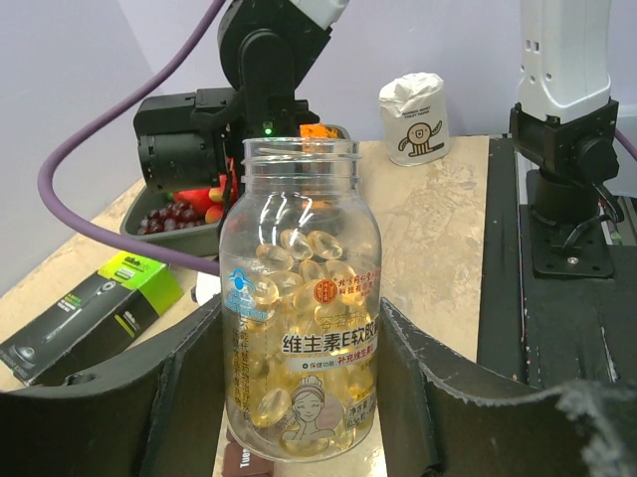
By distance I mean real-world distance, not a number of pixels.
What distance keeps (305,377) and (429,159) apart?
57.1 cm

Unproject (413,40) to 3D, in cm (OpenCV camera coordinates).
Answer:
(14.8, -33.7, 64.4)

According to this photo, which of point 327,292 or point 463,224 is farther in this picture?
point 463,224

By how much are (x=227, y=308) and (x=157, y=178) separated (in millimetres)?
200

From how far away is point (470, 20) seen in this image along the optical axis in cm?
60.1

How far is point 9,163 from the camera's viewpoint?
2.002ft

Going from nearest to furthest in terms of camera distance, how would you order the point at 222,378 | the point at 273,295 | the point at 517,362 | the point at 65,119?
the point at 273,295
the point at 222,378
the point at 517,362
the point at 65,119

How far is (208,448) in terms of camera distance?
0.111m

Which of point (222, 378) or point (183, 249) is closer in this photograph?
point (222, 378)

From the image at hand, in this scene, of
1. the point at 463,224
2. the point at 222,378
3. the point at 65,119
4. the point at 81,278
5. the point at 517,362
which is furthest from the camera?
the point at 65,119

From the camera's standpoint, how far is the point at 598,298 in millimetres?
361

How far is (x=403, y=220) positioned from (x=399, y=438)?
450mm

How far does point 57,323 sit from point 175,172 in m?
0.296

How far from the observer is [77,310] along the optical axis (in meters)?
0.452

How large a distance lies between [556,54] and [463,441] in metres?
0.354

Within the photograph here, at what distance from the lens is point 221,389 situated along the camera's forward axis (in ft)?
0.403

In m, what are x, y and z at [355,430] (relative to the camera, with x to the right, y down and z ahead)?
(0.009, 0.057, 0.117)

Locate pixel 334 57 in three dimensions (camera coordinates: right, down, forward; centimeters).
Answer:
(1.8, -33.6, 70.3)

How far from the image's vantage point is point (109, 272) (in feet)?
1.629

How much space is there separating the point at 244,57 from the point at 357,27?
0.506m

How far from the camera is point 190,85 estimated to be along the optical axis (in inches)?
33.47

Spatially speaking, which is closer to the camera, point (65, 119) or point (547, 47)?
point (547, 47)

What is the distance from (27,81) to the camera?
62.6cm
